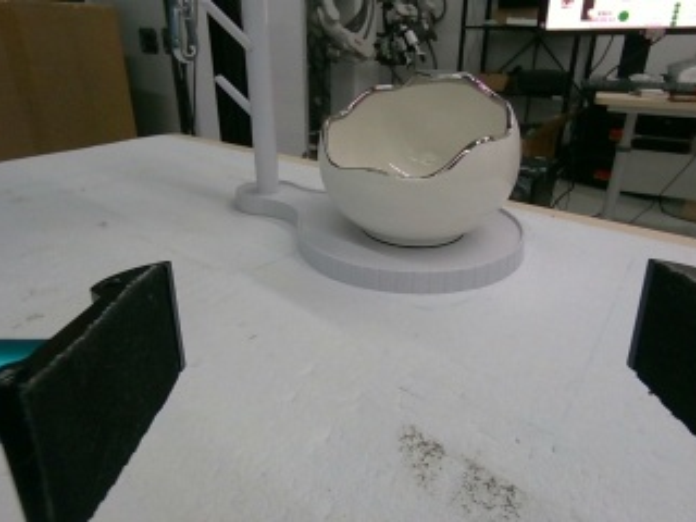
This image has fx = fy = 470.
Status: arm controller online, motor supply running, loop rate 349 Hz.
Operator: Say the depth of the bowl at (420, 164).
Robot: 36.8 centimeters
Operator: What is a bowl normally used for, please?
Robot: A bowl is normally used for holding food or other small items.
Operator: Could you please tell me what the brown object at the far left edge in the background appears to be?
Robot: A cardboard box
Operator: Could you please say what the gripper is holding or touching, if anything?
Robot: The gripper does not appear to be holding anything between its jaws.
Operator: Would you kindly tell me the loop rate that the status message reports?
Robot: 349 Hz
